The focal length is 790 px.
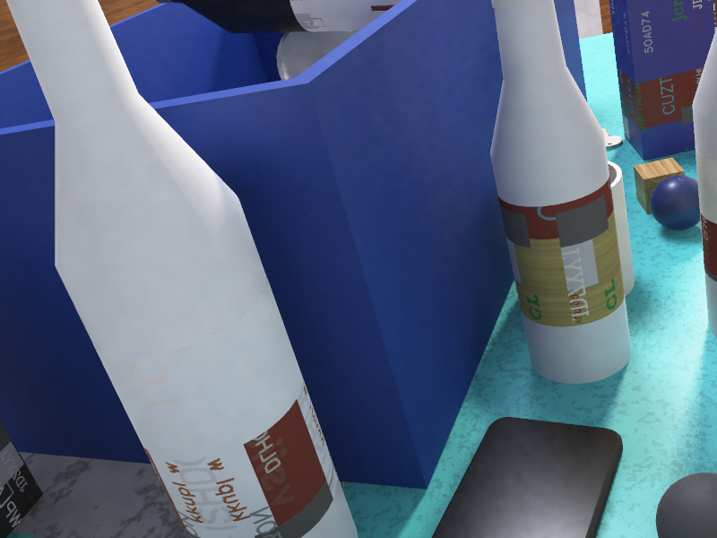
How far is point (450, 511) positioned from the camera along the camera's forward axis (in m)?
0.38

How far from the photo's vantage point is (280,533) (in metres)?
0.34

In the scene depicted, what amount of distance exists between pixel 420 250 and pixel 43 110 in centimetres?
42.5

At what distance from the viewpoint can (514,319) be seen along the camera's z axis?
533 millimetres

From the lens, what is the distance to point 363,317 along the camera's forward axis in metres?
0.37

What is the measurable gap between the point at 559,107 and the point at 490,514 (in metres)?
0.20

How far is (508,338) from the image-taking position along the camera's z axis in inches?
20.30

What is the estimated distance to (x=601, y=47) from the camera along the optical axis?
3.489 ft

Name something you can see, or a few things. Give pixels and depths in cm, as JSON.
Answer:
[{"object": "ball", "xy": [676, 203], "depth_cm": 55.9}]

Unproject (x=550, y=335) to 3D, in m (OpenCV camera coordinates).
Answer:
(0.110, 0.038, 0.448)

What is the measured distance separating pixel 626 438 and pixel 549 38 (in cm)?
20.7

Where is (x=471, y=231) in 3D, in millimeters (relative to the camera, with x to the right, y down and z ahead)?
(71, -23, 495)

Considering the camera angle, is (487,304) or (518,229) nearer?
(518,229)

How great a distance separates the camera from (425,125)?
1.412ft

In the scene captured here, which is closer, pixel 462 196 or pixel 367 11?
pixel 462 196

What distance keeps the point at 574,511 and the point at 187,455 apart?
0.18m

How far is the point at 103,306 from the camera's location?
0.29 m

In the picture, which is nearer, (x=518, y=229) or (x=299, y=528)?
(x=299, y=528)
